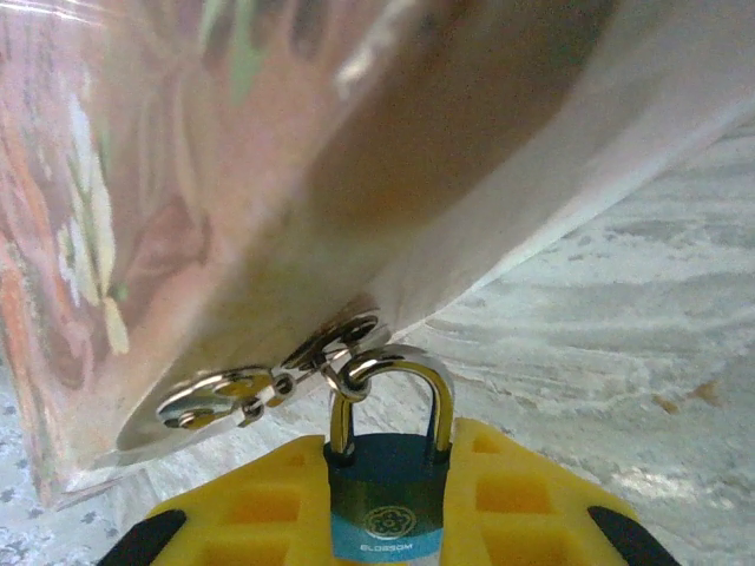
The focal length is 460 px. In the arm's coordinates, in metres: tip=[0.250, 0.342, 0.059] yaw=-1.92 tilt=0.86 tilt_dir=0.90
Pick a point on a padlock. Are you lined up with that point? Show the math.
Padlock: at (386, 476)
Going straight down, the gripper lands at: (498, 396)
Error right in the image ≈ 0.014 m (measured parallel to the ground, though from here the point appears left of the landing spot)
Error up in the image ≈ 0.008 m (measured parallel to the ground, though from here the point appears below the landing spot)
Image right, in the arm's axes = (cos(yaw), sin(yaw)) = (cos(-1.92), sin(-1.92)) = (-0.342, -0.940)
Image up, in the arm's axes = (-sin(yaw), cos(yaw)) = (0.940, -0.342)
Move = error right · image right + error up · image up = 0.014 · (-0.342, -0.940) + 0.008 · (0.940, -0.342) = (0.003, -0.016) m
Goal = tip + move = (0.250, 0.342) + (0.003, -0.016) = (0.253, 0.326) m
Distance to move = √(0.003² + (-0.016)²) = 0.016 m
Lined up (within 0.02 m)? 0.016 < 0.02, so yes
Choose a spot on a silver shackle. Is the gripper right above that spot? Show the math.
Silver shackle: at (358, 372)
Going straight down, the gripper lands at: (498, 396)
Error right in the image ≈ 0.008 m (measured parallel to the ground, though from here the point appears left of the landing spot)
Error up in the image ≈ 0.024 m
Image right, in the arm's axes = (cos(yaw), sin(yaw)) = (cos(-1.92), sin(-1.92)) = (-0.342, -0.940)
Image up, in the arm's axes = (-sin(yaw), cos(yaw)) = (0.940, -0.342)
Move = error right · image right + error up · image up = 0.008 · (-0.342, -0.940) + 0.024 · (0.940, -0.342) = (0.020, -0.016) m
Goal = tip + move = (0.250, 0.342) + (0.020, -0.016) = (0.270, 0.326) m
Distance to move = √(0.020² + (-0.016)²) = 0.026 m
Lined up (within 0.02 m)? 0.026 ≥ 0.02, so no
